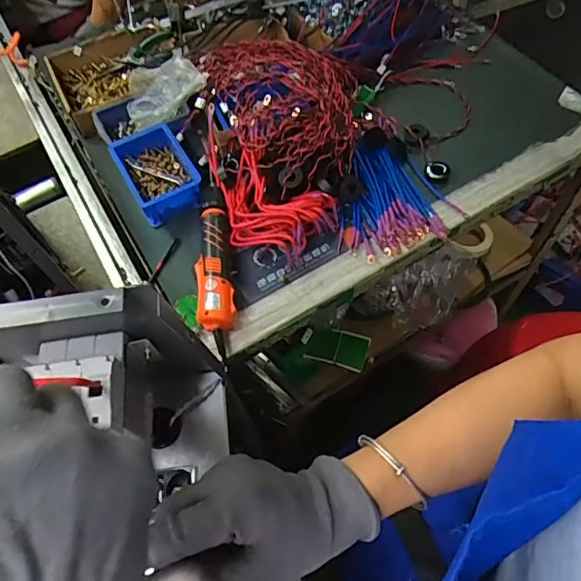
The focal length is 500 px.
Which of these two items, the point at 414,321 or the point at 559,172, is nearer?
the point at 559,172

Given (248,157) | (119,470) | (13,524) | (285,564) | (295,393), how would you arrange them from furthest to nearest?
(295,393) → (248,157) → (285,564) → (119,470) → (13,524)

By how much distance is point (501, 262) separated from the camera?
1124 millimetres

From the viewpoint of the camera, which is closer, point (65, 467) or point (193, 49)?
point (65, 467)

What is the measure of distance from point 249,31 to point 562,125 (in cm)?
56.7

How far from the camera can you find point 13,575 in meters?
0.139

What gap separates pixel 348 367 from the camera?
41.15 inches

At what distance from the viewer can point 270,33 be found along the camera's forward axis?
897mm

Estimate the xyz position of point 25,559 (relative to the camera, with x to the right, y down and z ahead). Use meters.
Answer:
(-0.075, 0.076, 0.142)

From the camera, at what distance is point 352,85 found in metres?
0.818

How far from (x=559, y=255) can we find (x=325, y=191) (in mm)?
897

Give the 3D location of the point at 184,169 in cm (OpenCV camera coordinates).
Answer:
(-16.6, -18.9, 78.6)

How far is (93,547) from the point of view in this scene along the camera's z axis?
155 millimetres

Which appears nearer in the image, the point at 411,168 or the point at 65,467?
the point at 65,467

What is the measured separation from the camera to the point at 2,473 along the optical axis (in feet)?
0.492

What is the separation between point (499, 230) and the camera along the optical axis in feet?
3.701

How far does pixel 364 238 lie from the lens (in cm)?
71.9

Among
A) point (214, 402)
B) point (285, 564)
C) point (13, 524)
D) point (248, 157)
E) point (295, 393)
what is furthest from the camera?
point (295, 393)

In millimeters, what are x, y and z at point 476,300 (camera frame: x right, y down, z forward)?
(426, 22, 1144)

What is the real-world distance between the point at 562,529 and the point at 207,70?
79.1 centimetres

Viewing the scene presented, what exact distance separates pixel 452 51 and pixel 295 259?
21.13 inches

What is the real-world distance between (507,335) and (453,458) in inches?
26.14

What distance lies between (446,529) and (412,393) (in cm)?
102.8
